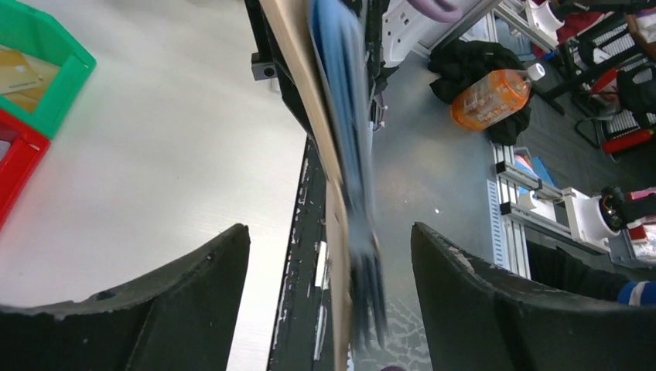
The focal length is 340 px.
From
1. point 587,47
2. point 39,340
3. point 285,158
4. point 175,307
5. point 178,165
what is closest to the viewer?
point 39,340

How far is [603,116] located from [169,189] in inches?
180.88

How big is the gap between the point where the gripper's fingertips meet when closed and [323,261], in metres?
0.380

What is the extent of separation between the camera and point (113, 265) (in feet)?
1.254

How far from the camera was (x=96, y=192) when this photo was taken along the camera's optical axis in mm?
397

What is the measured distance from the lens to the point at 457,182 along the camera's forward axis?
74.7 cm

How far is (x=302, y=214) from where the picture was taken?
0.527 meters

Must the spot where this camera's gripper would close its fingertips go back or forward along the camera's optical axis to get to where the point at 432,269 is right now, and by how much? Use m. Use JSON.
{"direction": "back", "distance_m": 0.035}

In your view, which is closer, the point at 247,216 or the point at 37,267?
the point at 37,267

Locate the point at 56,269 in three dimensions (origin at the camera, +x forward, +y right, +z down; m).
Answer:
(0.356, -0.298, 0.089)

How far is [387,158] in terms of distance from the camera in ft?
2.170

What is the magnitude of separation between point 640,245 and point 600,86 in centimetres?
182.7

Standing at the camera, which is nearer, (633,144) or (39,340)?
(39,340)

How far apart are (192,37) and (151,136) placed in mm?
192

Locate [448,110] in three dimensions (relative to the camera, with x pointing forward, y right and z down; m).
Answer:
(0.825, 0.284, -0.187)

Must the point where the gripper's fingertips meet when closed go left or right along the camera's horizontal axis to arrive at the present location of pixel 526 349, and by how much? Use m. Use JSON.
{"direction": "right", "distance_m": 0.037}

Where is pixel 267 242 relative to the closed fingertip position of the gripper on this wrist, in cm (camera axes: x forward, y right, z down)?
(33.5, -9.3, 6.2)

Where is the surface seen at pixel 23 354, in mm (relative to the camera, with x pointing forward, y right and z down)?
(44, -41, 22)

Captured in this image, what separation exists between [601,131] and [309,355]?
4.496 metres

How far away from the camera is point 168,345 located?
7.5 cm

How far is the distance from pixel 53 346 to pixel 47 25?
1.548 ft

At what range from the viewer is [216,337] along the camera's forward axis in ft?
0.346

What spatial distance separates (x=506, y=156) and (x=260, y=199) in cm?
68.0

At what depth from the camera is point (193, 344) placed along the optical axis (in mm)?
88

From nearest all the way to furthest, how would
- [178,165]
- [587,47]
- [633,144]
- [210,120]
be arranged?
1. [178,165]
2. [210,120]
3. [633,144]
4. [587,47]

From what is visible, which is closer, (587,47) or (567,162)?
(567,162)

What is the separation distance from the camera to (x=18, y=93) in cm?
38.6
